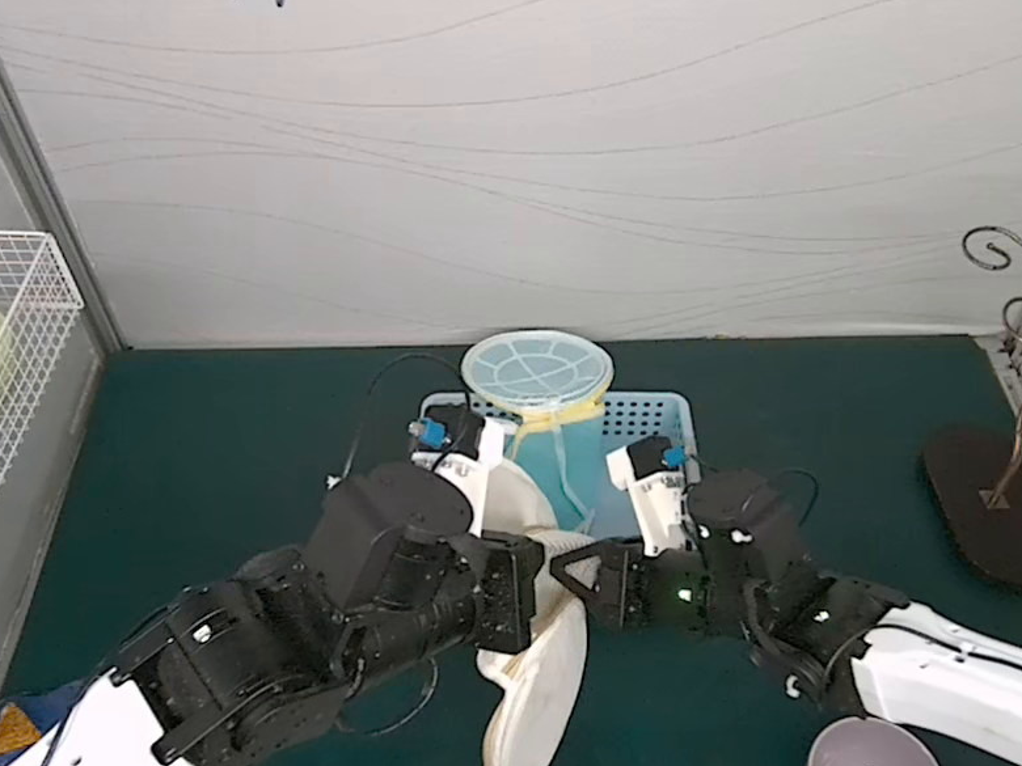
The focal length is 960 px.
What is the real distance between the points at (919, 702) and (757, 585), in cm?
12.0
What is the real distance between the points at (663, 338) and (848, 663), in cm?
71.2
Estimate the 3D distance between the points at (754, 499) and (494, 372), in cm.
51.6
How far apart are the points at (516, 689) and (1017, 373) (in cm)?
90.0
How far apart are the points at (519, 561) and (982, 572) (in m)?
0.665
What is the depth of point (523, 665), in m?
0.670
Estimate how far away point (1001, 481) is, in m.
1.035
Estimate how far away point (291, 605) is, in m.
0.483
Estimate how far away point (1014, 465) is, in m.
1.011
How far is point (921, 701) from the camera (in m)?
0.561
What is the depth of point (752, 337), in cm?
127.5
